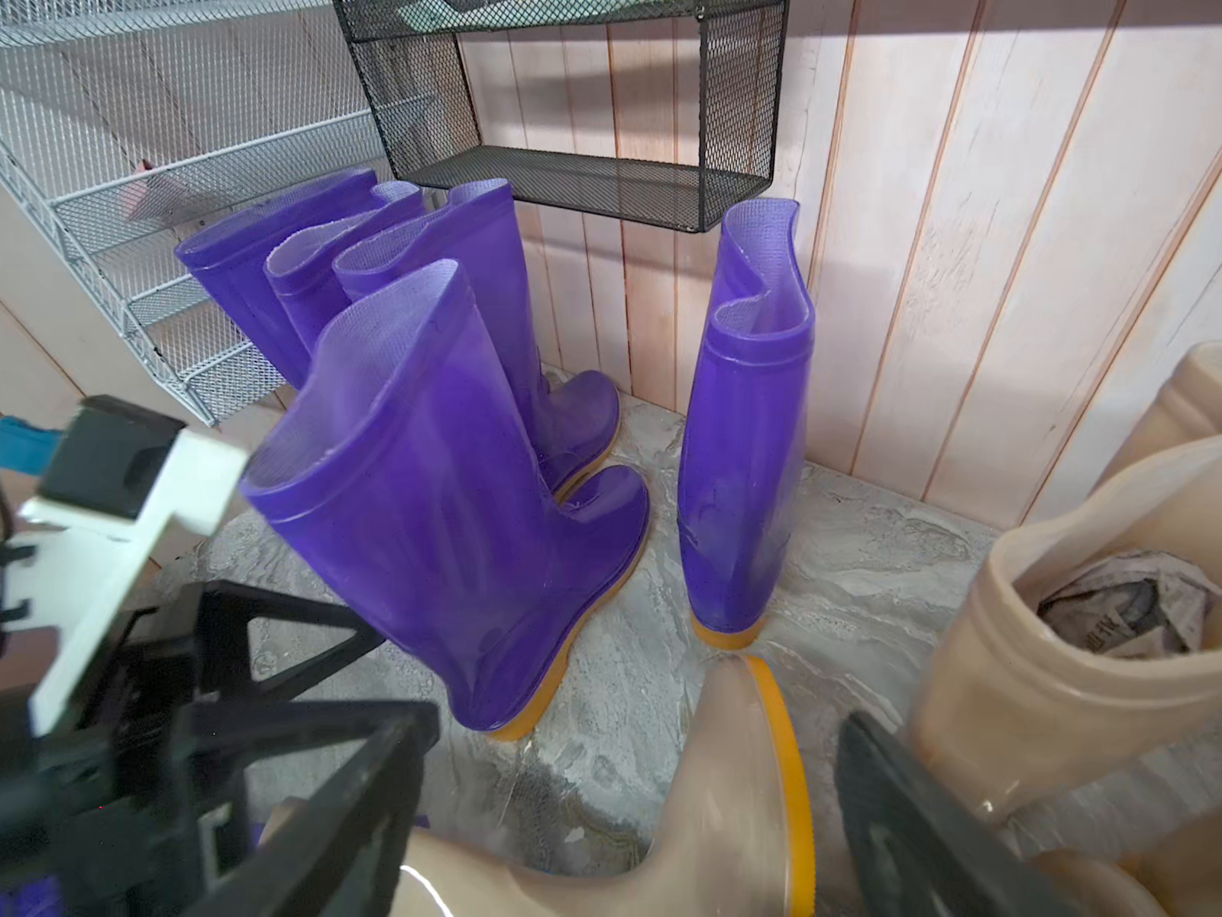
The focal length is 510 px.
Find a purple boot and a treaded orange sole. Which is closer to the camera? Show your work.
Purple boot: pixel (394, 479), depth ~ 20.7 cm
Treaded orange sole: pixel (715, 638), depth ~ 39.3 cm
Comparison: 20.7 < 39.3
Closer: purple boot
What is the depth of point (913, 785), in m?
0.07
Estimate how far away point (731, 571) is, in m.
0.34
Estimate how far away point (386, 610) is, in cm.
22.6
